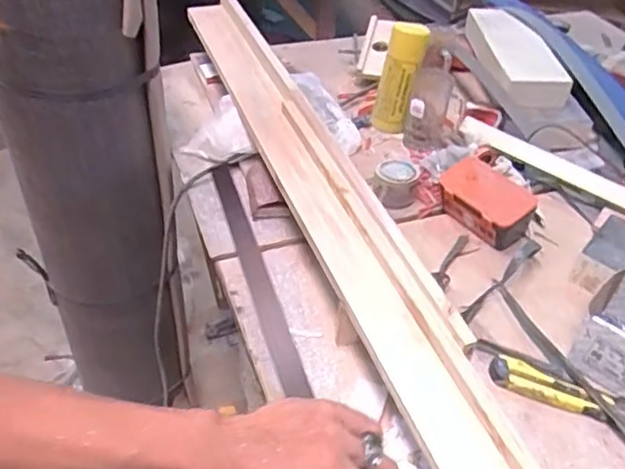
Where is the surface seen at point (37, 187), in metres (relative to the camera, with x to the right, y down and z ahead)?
(-0.430, -0.073, 0.978)

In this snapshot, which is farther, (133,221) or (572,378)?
(133,221)

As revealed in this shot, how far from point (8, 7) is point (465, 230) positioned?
70.5 centimetres

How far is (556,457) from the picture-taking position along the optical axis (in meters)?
0.714

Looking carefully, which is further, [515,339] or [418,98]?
[418,98]

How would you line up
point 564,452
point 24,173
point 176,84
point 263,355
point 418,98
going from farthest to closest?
point 176,84
point 418,98
point 24,173
point 263,355
point 564,452

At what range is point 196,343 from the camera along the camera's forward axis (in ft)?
5.905

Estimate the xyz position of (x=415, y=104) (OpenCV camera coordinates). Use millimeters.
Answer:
(174, -220, 1061)

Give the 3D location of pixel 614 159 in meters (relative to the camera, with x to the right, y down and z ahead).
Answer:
(0.548, -0.137, 1.139)

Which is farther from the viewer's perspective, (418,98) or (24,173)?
(418,98)

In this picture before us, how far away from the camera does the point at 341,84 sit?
4.231 feet

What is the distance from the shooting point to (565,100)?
1.153 metres

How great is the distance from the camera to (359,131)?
1.157 meters

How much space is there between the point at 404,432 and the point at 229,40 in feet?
2.735

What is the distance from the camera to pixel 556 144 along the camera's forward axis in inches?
44.00

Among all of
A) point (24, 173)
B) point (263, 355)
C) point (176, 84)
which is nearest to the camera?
point (263, 355)

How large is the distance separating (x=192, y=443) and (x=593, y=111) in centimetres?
105.3

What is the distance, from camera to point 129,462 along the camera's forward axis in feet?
1.321

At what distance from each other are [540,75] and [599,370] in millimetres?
582

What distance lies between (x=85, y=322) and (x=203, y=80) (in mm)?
540

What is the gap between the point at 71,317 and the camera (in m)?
1.203

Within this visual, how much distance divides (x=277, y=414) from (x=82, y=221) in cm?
71.3

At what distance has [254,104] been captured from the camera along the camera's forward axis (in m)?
1.066
